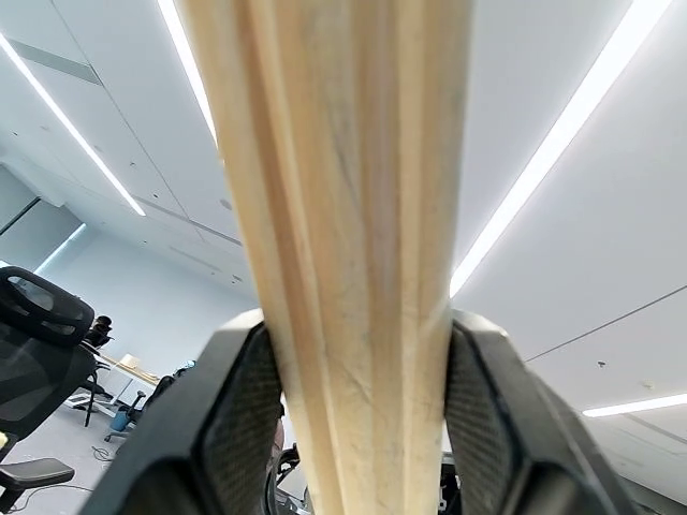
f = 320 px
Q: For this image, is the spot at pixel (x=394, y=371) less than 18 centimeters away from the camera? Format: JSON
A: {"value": true}
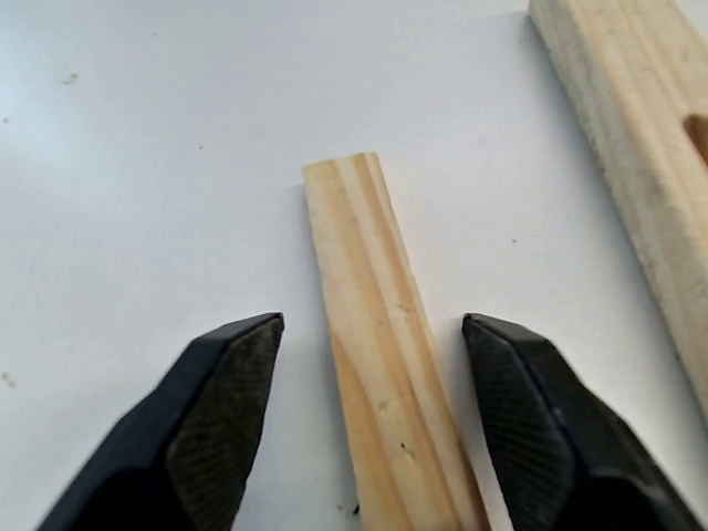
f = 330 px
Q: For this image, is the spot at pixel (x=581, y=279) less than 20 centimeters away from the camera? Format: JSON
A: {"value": true}
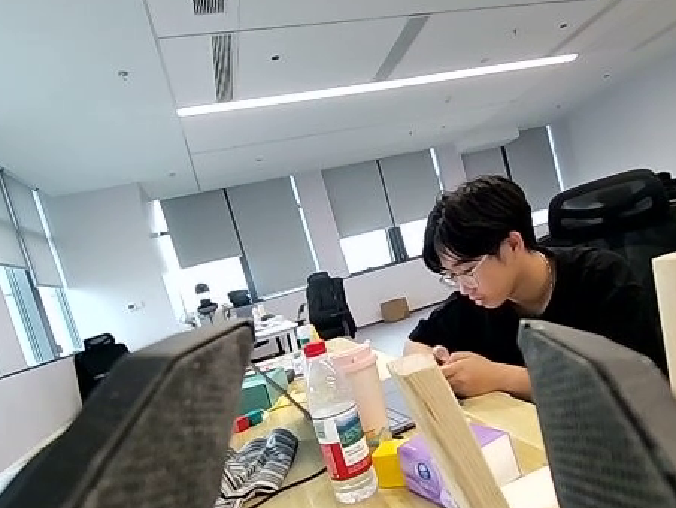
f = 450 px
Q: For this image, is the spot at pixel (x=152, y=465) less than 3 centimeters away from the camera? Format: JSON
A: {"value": false}
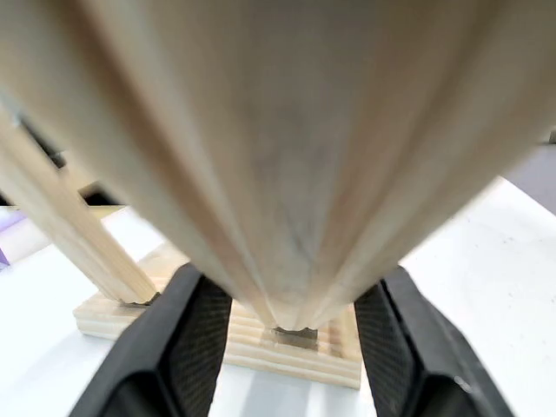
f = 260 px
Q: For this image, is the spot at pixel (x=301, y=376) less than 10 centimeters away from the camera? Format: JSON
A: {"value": false}
